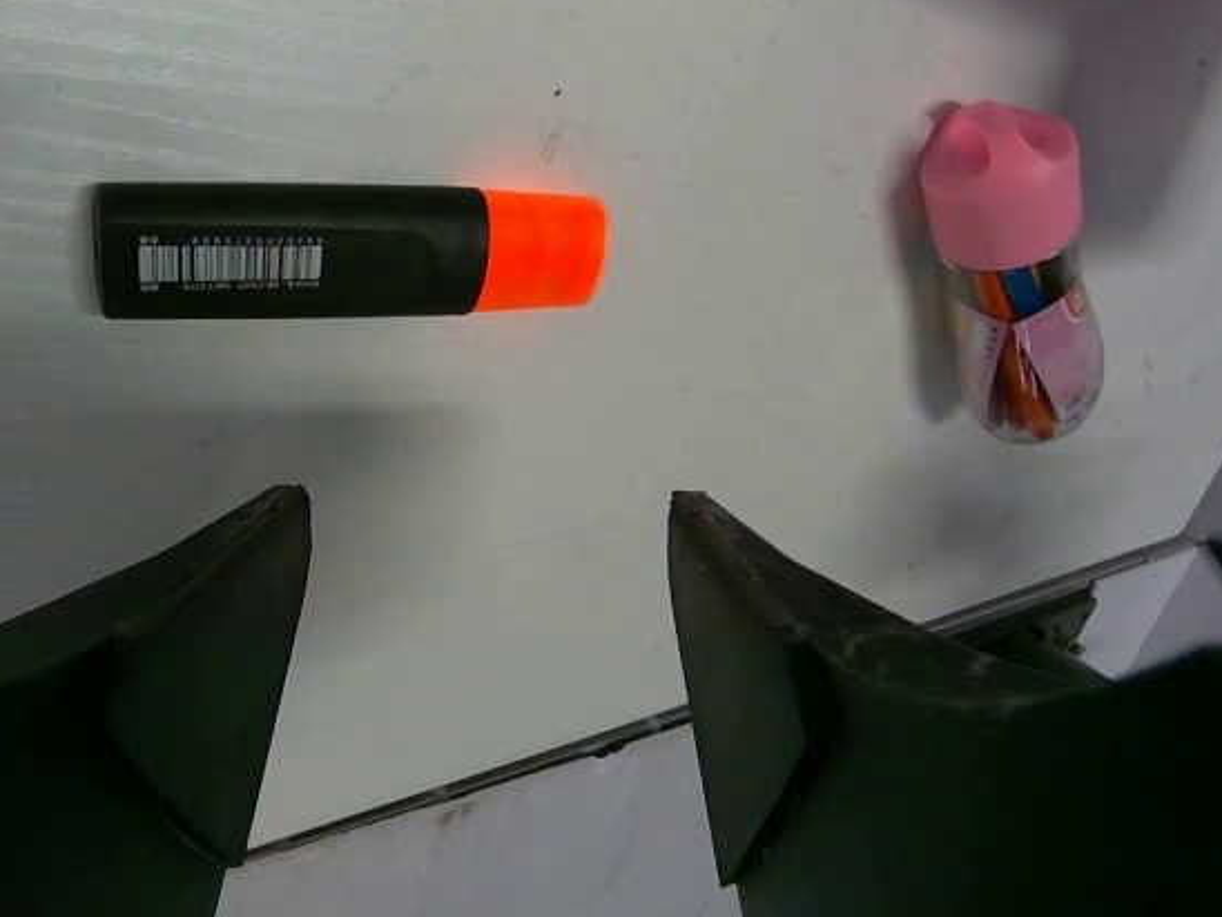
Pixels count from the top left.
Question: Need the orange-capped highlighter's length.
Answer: 11 cm

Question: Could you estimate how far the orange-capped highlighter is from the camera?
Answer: 17 cm

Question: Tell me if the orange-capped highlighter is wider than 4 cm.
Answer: No

